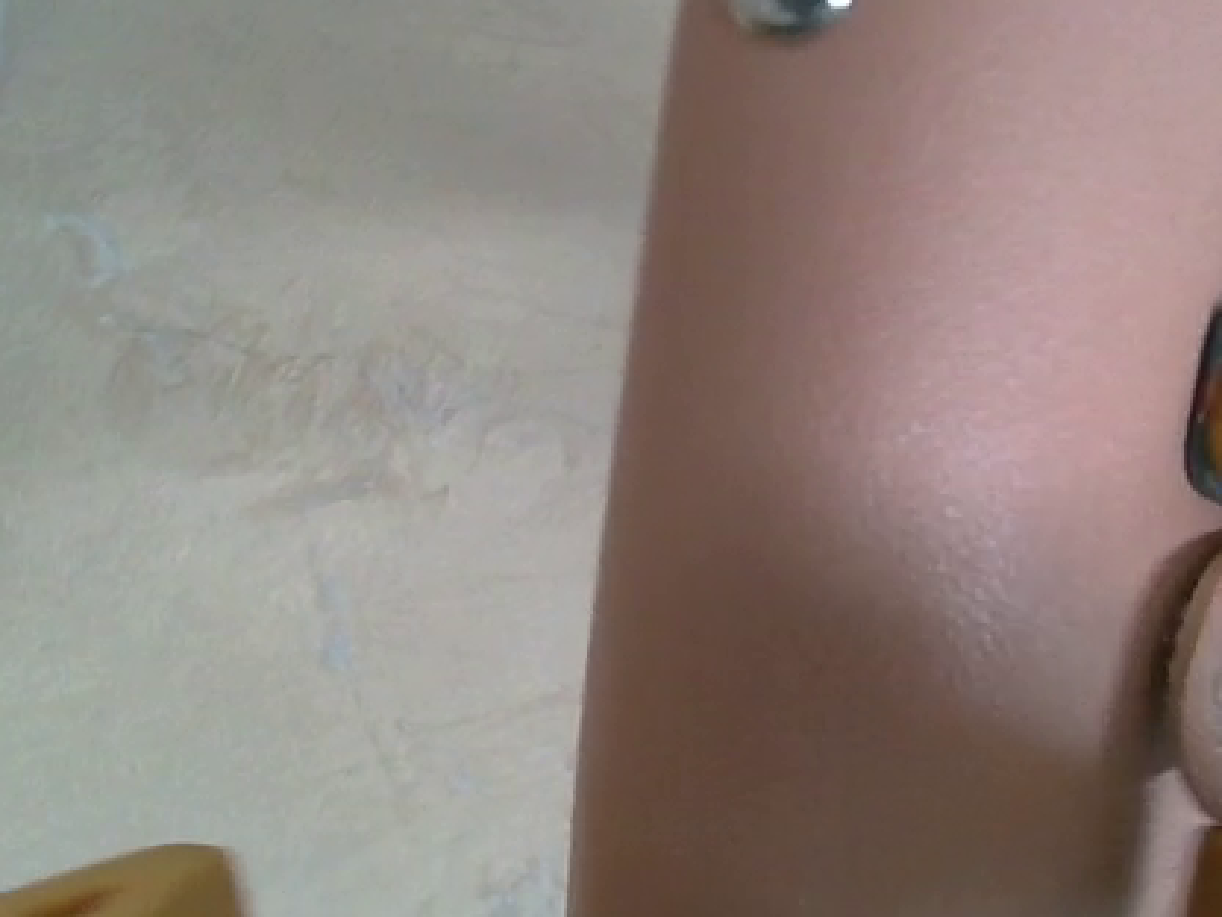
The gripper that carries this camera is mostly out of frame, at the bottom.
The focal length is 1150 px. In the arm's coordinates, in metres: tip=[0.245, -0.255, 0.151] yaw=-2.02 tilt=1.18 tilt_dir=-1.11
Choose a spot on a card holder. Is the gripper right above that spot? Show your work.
Card holder: pixel (912, 501)
Spot straight below the gripper: (703, 880)
Gap right in the image ≈ -0.021 m (measured parallel to the ground, though from here the point appears right of the landing spot)
Gap up in the image ≈ 0.021 m
Image right, in the arm's axes = (cos(yaw), sin(yaw)) = (cos(-2.02), sin(-2.02)) = (-0.434, -0.901)
Image up, in the arm's axes = (-sin(yaw), cos(yaw)) = (0.901, -0.434)
Move = gap right × image right + gap up × image up = -0.021 × (-0.434, -0.901) + 0.021 × (0.901, -0.434) = (0.028, 0.010) m
Goal = tip + move = (0.245, -0.255) + (0.028, 0.010) = (0.273, -0.245) m
Distance to move = √(0.028² + 0.010²) = 0.030 m
Lined up (within 0.02 m)? 0.030 ≥ 0.02, so no
